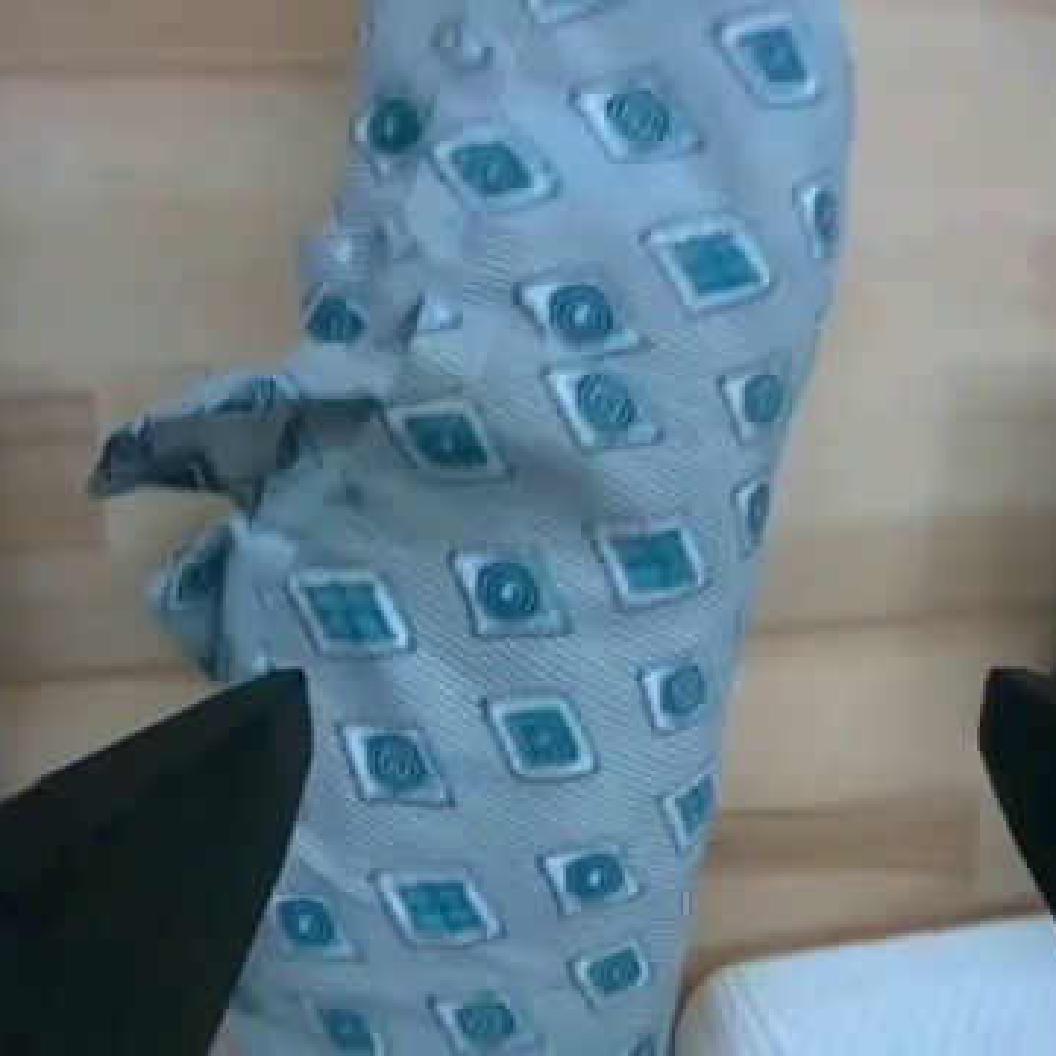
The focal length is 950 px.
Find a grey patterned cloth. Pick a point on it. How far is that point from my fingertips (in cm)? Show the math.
Where the fingertips would meet: at (654, 704), depth ≈ 11.0 cm
Grey patterned cloth: at (494, 459), depth ≈ 16.4 cm
Forward = object depth - fingertip depth = 16.4 - 11.0 = 5.4 cm
Right of the fingertips ≈ -2.2 cm
Down from the fingertips ≈ -3.3 cm
Straight-line distance = √(forward² + right² + down²) = √(5.4² + (-2.2)² + (-3.3)²) = 6.7 cm
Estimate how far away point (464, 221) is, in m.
0.170
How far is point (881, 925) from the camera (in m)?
0.304
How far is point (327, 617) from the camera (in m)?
0.174
